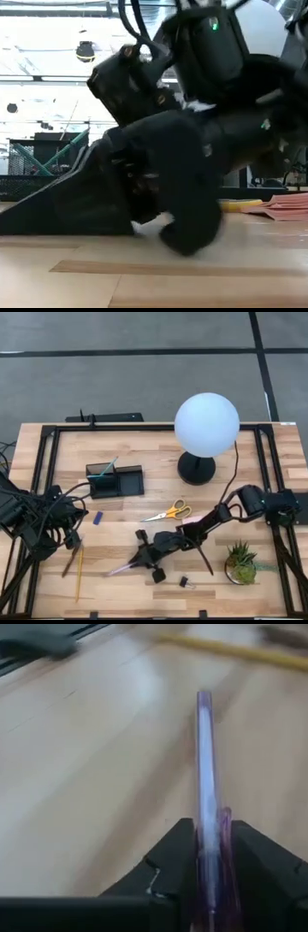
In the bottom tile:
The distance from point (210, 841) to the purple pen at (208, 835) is 0.2 cm.
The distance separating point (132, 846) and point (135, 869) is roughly 1.6 cm.
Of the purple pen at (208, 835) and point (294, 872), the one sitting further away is the purple pen at (208, 835).
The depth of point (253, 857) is 7.8 cm.
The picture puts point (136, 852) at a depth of 8.5 cm.
